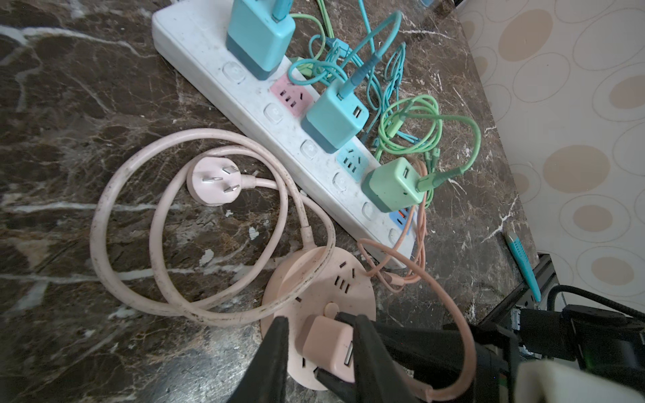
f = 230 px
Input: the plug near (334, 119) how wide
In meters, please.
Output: Probably around 0.049 m.
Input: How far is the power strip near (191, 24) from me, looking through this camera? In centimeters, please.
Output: Its depth is about 17.2 cm.
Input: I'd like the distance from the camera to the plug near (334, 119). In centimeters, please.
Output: It's roughly 18.3 cm from the lens.
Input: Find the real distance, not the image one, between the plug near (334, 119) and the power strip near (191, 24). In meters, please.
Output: Close to 0.128 m.
